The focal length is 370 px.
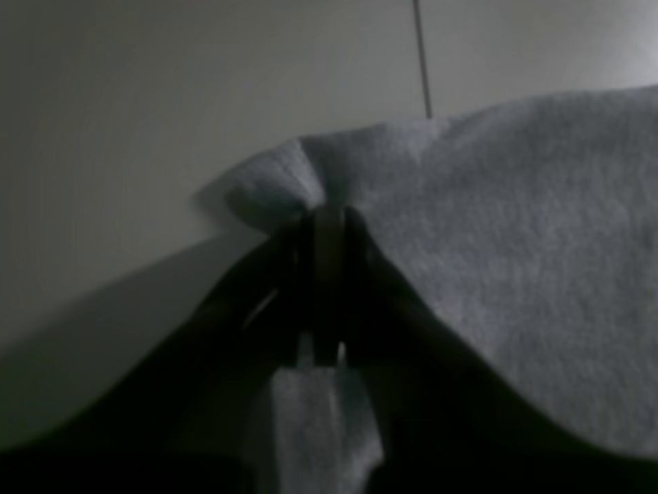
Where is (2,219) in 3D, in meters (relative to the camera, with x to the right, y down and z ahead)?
(-0.098, -0.008, 0.109)

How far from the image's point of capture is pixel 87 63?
11.0cm

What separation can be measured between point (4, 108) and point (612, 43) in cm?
19.3

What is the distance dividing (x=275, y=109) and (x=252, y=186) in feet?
0.083

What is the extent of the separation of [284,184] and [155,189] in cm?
4.0

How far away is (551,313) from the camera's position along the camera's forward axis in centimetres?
12.1

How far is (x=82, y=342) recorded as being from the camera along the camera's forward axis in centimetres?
11.1

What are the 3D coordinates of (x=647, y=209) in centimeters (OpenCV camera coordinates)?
(10.7, -1.3, 12.6)

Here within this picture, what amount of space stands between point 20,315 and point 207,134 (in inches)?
3.11

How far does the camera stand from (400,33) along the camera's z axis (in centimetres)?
11.8

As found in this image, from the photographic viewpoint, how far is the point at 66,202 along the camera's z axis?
0.110 meters

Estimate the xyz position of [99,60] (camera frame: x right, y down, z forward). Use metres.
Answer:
(-0.069, -0.056, 0.110)

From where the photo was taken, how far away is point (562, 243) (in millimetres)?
122

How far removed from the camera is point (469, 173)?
0.117 m

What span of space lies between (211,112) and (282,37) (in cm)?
3.2

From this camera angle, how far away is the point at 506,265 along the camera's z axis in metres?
0.119

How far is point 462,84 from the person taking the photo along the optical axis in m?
0.119

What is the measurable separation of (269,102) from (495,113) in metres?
0.071
